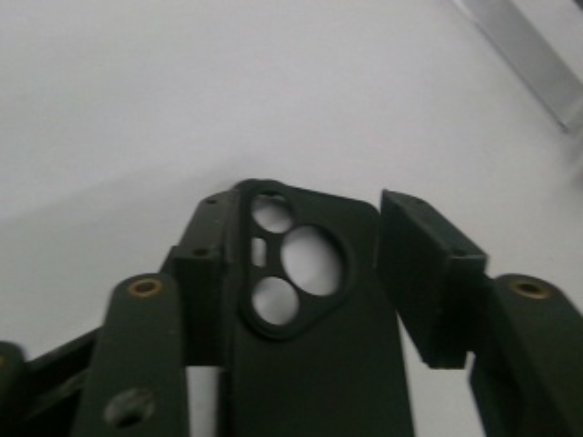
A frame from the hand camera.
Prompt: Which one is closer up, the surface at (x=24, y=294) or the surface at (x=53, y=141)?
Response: The surface at (x=24, y=294) is closer.

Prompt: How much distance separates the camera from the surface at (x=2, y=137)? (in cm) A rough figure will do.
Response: 13 centimeters, roughly.

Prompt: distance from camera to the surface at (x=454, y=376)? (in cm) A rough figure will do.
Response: That's 18 centimeters.

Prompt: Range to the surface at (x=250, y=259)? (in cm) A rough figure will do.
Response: The surface at (x=250, y=259) sits about 15 centimeters away.

